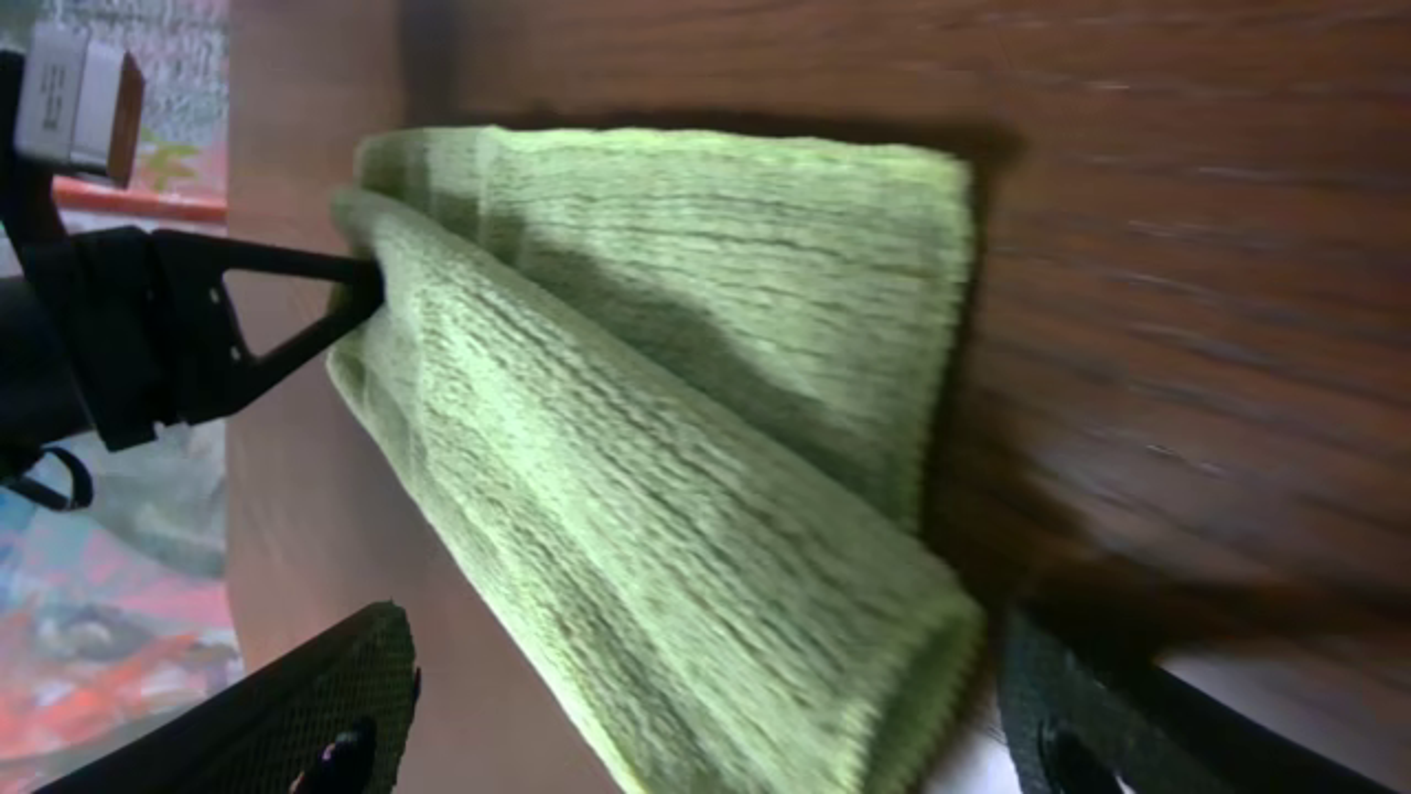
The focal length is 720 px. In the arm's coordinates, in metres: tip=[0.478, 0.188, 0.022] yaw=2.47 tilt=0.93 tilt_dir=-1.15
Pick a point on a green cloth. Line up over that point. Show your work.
Green cloth: pixel (640, 373)
Going straight down, the gripper lands at: (759, 635)
Error right in the picture ≈ -0.037 m
Error up in the picture ≈ 0.037 m
Picture right, in the arm's axes = (cos(yaw), sin(yaw)) = (cos(2.47), sin(2.47)) = (-0.783, 0.622)
Picture up, in the arm's axes = (-sin(yaw), cos(yaw)) = (-0.622, -0.783)
Move = error right · picture right + error up · picture up = -0.037 · (-0.783, 0.622) + 0.037 · (-0.622, -0.783) = (0.006, -0.052) m
New position = tip + move = (0.478, 0.188) + (0.006, -0.052) = (0.484, 0.136) m
Length of the move = √(0.006² + (-0.052)²) = 0.052 m
Already lined up (within 0.02 m)? 0.052 ≥ 0.02, so no
